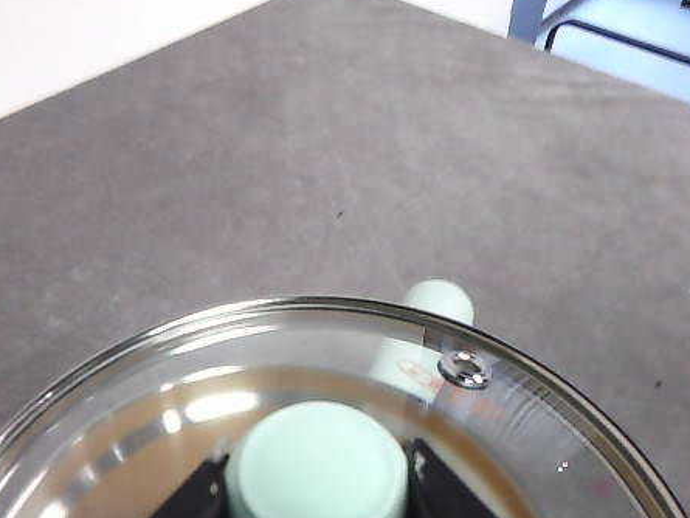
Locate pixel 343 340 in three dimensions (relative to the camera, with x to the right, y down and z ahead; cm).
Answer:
(0.0, 2.2, 18.6)

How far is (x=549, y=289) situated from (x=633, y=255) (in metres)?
0.081

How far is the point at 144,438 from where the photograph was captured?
16.5 cm

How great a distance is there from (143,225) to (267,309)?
342 millimetres

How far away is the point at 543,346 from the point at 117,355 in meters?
0.335

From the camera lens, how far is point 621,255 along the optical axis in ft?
1.720

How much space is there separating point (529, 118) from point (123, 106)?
36.4 centimetres

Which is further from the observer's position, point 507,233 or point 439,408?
point 507,233

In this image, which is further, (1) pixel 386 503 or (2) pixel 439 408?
(2) pixel 439 408

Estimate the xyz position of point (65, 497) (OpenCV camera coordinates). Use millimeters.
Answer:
(-63, 53, 154)

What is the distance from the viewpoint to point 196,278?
46.7 cm

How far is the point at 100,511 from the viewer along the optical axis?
154 millimetres

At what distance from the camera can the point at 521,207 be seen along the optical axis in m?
0.559

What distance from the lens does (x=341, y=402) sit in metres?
0.179

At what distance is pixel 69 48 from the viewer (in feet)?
2.035

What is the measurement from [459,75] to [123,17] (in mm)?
324

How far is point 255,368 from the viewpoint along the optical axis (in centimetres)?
18.0

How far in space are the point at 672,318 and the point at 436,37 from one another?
418 millimetres

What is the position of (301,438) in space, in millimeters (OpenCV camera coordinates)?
(-7, 28, 109)

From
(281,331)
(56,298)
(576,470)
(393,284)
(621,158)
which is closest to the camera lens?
(576,470)

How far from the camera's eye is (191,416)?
170mm

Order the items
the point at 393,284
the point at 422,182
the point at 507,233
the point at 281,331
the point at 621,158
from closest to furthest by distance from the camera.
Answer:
the point at 281,331
the point at 393,284
the point at 507,233
the point at 422,182
the point at 621,158

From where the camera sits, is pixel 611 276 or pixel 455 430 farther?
pixel 611 276
